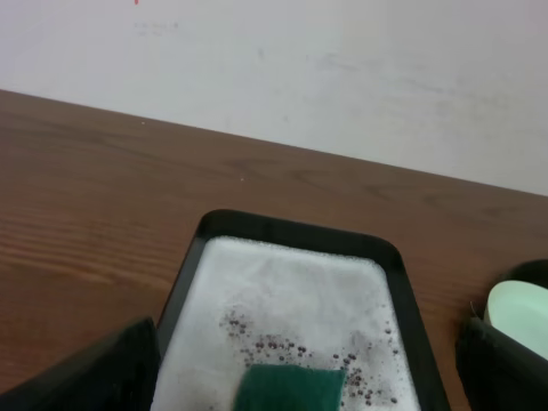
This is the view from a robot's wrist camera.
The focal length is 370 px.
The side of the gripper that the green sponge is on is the left.
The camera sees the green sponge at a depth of 22.6 centimetres.
